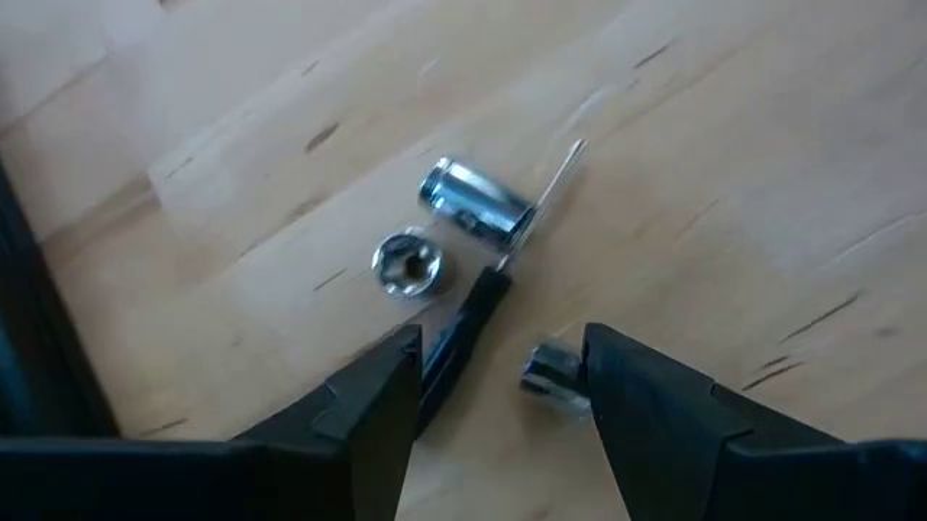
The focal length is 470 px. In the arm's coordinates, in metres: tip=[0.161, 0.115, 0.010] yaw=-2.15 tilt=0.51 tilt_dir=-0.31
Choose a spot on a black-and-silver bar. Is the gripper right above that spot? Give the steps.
Black-and-silver bar: pixel (471, 326)
Where the gripper would land: (514, 344)
Error right in the image ~ -0.011 m
Error up in the image ~ 0.005 m
Image right, in the arm's axes = (cos(yaw), sin(yaw)) = (cos(-2.15), sin(-2.15)) = (-0.547, -0.837)
Image up, in the arm's axes = (-sin(yaw), cos(yaw)) = (0.837, -0.547)
Move = error right * image right + error up * image up = -0.011 * (-0.547, -0.837) + 0.005 * (0.837, -0.547) = (0.010, 0.006) m
New position = tip + move = (0.161, 0.115) + (0.010, 0.006) = (0.171, 0.121) m
Length of the move = sqrt(0.010**2 + 0.006**2) = 0.012 m
Lined up (within 0.02 m)? 0.012 < 0.02, so yes
